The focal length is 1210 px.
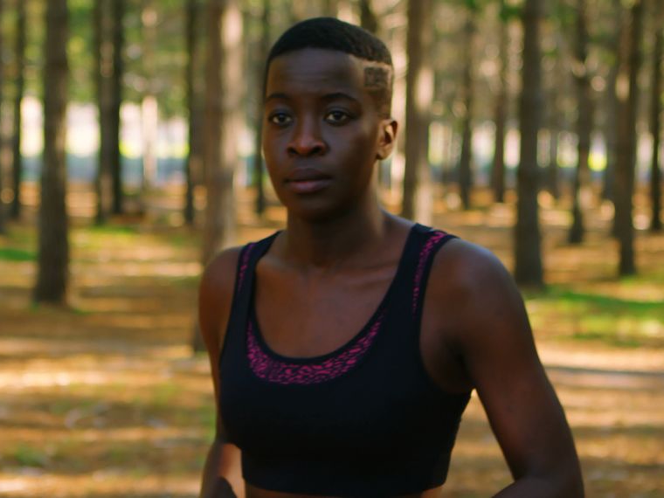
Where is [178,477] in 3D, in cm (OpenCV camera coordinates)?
(-106, 158, 834)

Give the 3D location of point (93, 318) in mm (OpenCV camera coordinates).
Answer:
(-3520, 1023, 17781)

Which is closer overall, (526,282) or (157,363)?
(157,363)

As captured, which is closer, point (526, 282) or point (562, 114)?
point (526, 282)

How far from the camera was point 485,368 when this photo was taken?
224 centimetres

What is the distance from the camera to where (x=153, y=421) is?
33.6 feet

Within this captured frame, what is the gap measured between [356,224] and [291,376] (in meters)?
0.35

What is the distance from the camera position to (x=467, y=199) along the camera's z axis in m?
41.7

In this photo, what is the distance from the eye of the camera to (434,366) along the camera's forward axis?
90.0 inches

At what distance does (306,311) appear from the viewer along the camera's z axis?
247cm

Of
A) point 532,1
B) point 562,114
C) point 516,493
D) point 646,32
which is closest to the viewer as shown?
point 516,493

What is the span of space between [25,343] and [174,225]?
59.5ft

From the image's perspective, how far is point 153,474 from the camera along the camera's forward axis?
27.6 feet

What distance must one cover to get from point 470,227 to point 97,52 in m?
12.9

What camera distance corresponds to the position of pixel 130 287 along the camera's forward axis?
71.6ft

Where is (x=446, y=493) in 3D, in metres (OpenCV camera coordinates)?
(0.75, 1.61, 7.95)

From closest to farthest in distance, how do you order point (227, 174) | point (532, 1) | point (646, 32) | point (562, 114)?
point (227, 174), point (532, 1), point (646, 32), point (562, 114)

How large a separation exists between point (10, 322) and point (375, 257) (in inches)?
600

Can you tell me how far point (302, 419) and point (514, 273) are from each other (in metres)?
18.9

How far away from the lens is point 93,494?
7934 millimetres

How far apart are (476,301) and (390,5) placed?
28788 millimetres

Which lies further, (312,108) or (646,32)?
(646,32)

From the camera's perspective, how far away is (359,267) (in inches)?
97.4
